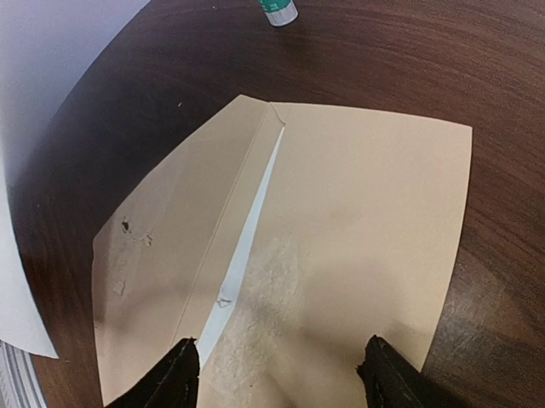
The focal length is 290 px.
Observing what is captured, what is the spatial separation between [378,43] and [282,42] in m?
0.070

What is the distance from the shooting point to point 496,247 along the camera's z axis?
3.51 inches

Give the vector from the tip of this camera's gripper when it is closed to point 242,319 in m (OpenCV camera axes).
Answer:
(-0.017, -0.003, 0.027)

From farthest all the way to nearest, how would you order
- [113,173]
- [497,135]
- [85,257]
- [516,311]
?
[113,173]
[85,257]
[497,135]
[516,311]

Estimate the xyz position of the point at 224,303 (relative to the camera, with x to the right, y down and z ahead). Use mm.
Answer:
(-24, 46, 125)

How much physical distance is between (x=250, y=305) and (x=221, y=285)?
0.018 m

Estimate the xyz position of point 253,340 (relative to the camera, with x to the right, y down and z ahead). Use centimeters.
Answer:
(-1.0, 5.9, 11.3)

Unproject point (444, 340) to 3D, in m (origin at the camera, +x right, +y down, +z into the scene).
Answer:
(0.062, 0.051, 0.085)

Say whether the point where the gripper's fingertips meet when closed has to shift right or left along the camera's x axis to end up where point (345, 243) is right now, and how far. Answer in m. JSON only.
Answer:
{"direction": "right", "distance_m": 0.026}

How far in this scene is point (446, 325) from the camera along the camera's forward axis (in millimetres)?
87

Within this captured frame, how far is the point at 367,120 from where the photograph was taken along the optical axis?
0.133 m

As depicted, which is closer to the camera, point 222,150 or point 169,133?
point 222,150

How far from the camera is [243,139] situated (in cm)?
15.9

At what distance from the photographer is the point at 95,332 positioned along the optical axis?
0.506 ft

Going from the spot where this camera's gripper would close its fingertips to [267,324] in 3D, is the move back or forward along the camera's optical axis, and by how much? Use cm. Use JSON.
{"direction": "forward", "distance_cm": 2.2}

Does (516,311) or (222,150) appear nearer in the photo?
(516,311)

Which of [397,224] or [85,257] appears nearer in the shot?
[397,224]

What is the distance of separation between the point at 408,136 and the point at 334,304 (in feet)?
0.266

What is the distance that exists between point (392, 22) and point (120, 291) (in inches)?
9.65

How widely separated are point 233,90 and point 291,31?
65 mm

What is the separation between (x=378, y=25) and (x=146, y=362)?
0.809 ft

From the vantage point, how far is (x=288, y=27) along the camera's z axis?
192 mm

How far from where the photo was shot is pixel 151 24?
0.335m

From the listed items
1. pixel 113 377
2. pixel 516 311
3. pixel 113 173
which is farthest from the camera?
pixel 113 173

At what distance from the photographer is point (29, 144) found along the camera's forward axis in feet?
1.273

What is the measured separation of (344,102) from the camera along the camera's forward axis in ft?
0.472

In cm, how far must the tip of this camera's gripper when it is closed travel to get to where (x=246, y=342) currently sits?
2.7
